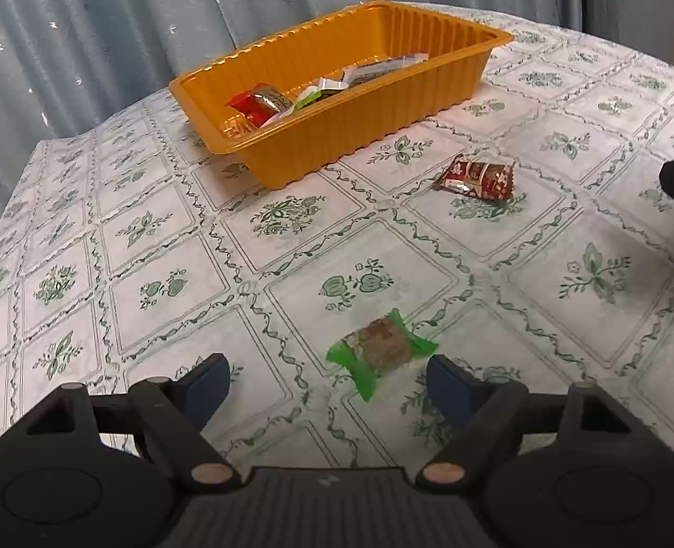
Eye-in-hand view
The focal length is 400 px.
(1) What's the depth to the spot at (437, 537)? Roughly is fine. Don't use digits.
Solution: Forty-six millimetres
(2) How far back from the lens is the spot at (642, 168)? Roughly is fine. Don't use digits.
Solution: Two hundred twenty-three millimetres
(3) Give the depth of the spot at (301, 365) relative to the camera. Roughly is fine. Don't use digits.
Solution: One hundred ninety-two millimetres
